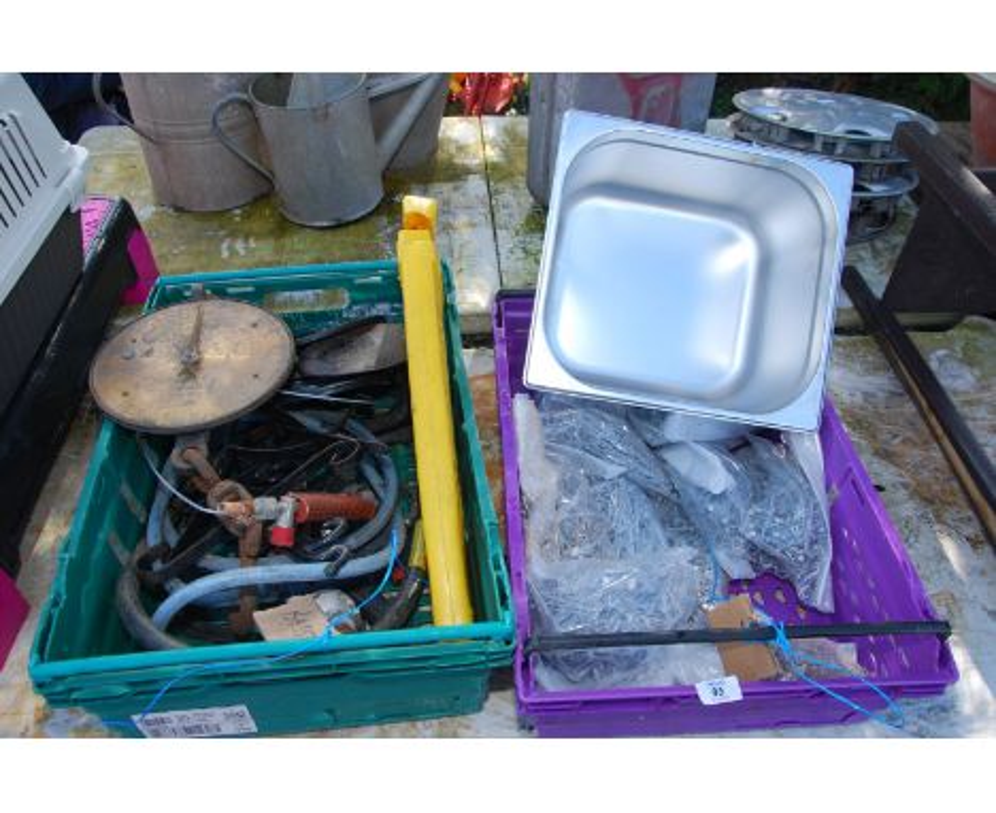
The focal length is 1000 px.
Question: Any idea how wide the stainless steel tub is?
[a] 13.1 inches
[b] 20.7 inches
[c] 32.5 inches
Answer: a

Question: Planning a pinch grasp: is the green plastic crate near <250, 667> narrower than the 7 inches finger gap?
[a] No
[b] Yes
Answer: a

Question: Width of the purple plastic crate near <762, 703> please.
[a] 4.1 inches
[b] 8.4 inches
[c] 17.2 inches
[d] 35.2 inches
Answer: c

